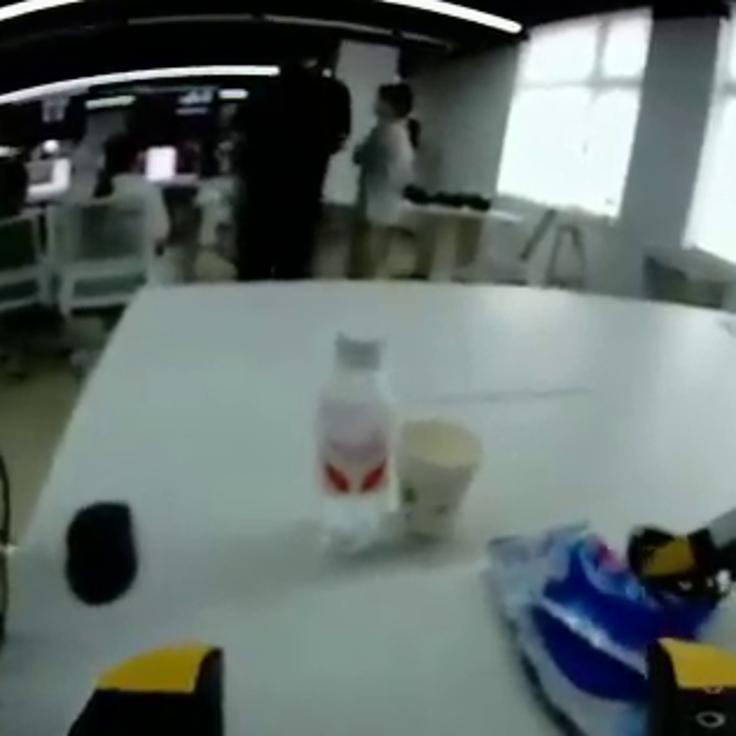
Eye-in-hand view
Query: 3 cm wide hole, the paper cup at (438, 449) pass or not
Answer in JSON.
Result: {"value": false}
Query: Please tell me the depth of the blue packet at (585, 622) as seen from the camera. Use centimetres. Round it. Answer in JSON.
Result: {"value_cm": 32}
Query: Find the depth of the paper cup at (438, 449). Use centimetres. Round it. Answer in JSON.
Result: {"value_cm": 40}
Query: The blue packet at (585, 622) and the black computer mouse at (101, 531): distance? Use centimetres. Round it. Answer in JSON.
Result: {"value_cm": 37}
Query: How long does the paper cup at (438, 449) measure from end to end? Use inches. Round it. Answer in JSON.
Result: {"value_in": 4}
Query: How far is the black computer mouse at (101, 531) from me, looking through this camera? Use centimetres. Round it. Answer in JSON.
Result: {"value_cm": 32}
